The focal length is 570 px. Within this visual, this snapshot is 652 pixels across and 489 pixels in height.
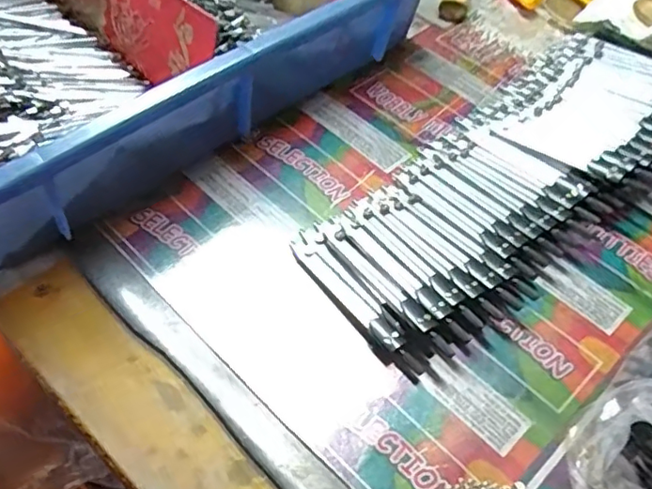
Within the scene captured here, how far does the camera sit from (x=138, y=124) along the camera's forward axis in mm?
326

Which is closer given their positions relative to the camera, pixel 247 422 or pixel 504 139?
pixel 247 422

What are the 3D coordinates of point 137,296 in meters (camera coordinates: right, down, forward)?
(-0.114, 0.032, 0.331)

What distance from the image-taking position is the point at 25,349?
30.0cm

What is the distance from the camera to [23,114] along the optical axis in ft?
1.211

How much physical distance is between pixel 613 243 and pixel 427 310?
16.1cm

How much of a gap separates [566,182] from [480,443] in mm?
197

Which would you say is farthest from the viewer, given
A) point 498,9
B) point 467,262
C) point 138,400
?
point 498,9

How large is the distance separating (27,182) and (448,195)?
0.266 meters

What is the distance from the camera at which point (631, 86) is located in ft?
1.594

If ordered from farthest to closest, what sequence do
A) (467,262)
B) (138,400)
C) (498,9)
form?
(498,9) > (467,262) > (138,400)

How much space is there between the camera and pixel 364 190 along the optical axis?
0.418 metres

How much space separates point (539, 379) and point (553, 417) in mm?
23

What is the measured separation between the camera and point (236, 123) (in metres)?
0.408

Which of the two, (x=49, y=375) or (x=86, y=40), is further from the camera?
(x=86, y=40)

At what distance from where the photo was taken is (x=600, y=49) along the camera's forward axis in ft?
1.728

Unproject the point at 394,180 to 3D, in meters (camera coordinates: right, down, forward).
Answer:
(0.045, -0.043, 0.421)

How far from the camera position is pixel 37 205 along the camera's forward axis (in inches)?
11.84

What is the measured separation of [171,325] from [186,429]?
65 mm

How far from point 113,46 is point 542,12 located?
15.25 inches

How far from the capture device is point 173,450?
28.0 cm

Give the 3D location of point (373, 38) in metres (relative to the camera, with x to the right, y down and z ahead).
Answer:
(0.032, -0.157, 0.471)
